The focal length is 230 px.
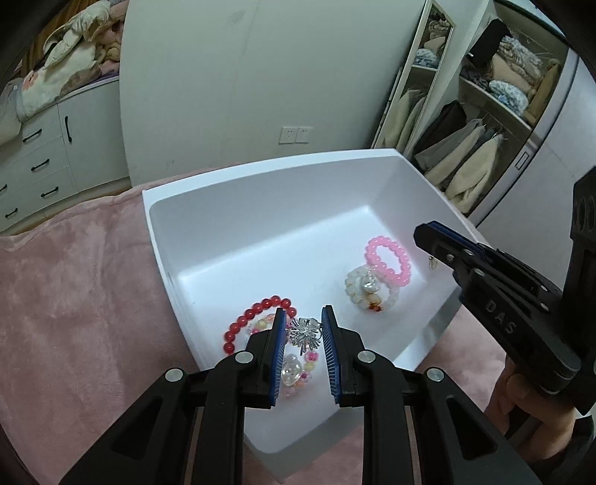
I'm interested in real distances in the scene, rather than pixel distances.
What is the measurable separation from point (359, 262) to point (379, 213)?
0.10 metres

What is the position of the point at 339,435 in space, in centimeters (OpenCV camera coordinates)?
(1.9, 8.4, 8.4)

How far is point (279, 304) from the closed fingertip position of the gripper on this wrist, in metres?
0.09

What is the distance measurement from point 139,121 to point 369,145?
126.3 cm

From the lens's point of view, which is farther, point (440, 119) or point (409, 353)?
point (440, 119)

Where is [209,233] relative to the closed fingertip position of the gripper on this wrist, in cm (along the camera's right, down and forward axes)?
(-7.6, -5.6, 5.2)

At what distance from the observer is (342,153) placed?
211 mm

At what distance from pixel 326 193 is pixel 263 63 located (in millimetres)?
730

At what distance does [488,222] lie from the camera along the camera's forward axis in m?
1.13

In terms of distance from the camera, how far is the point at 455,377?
21.1cm

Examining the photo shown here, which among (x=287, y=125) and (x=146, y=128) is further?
(x=287, y=125)

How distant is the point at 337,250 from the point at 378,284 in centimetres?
6.4

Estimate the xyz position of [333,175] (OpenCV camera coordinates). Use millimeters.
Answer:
(34, -83, 219)

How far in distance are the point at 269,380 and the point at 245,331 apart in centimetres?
12.8

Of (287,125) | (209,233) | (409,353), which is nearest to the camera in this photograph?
(409,353)

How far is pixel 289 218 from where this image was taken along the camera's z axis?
238mm

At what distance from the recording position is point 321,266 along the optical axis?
253 mm

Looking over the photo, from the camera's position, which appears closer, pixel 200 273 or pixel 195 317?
pixel 195 317

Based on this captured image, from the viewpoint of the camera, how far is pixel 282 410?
0.475ft

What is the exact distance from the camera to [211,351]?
17.5 centimetres

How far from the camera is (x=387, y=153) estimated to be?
246 mm

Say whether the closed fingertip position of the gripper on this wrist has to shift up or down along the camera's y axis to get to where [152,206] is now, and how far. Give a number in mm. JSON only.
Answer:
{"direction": "up", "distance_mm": 68}

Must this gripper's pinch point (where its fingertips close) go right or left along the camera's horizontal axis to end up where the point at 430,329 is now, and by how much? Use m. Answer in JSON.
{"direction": "right", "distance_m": 0.087}

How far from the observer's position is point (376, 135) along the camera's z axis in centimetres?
110.4

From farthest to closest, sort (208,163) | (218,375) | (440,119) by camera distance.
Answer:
(440,119)
(208,163)
(218,375)

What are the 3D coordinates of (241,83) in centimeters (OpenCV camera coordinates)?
(-20.5, -61.9, 62.0)

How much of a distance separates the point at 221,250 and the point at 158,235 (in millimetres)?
84
